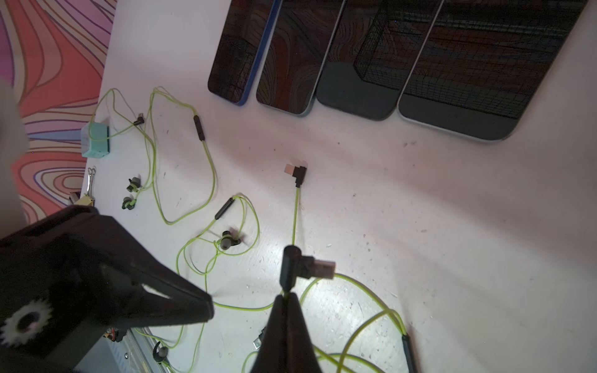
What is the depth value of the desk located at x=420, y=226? 6.3 inches
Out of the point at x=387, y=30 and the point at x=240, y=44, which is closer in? the point at x=387, y=30
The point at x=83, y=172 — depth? 22.4 inches
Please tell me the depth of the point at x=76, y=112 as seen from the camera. 20.2 inches
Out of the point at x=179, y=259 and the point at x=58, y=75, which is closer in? the point at x=179, y=259
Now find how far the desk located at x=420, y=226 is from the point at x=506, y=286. 2.3 inches
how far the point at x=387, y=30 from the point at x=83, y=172 29.9 inches
